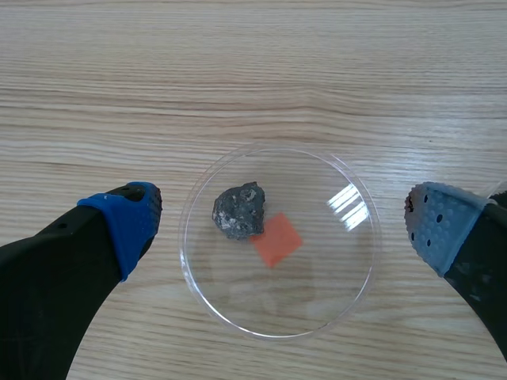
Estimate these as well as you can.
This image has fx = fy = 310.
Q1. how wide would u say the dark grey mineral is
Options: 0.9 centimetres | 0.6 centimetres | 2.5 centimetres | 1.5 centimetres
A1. 2.5 centimetres

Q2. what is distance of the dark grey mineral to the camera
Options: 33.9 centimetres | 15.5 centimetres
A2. 15.5 centimetres

